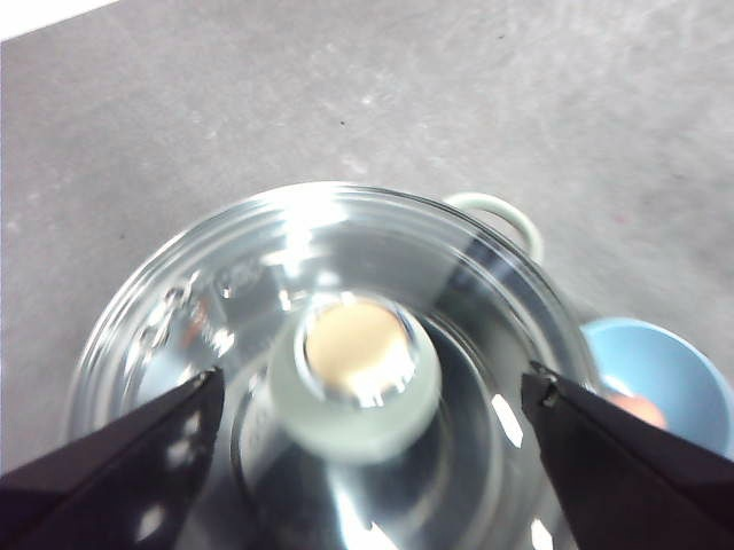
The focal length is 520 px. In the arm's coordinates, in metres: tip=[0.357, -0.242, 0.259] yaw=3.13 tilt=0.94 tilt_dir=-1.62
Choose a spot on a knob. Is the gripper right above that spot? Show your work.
Knob: pixel (356, 375)
Going straight down, the gripper lands at: (365, 461)
Offset right in the picture ≈ -0.004 m
Offset up in the picture ≈ 0.023 m
Picture right, in the arm's axes = (cos(yaw), sin(yaw)) = (cos(3.13), sin(3.13)) = (-1.000, 0.012)
Picture up, in the arm's axes = (-sin(yaw), cos(yaw)) = (-0.012, -1.000)
Move = offset right * picture right + offset up * picture up = -0.004 * (-1.000, 0.012) + 0.023 * (-0.012, -1.000) = (0.004, -0.023) m
Goal = tip + move = (0.357, -0.242) + (0.004, -0.023) = (0.361, -0.265) m
Distance to move = sqrt(0.004^2 + (-0.023)^2) = 0.023 m
Lined up (within 0.02 m)? 0.023 >= 0.02, so no
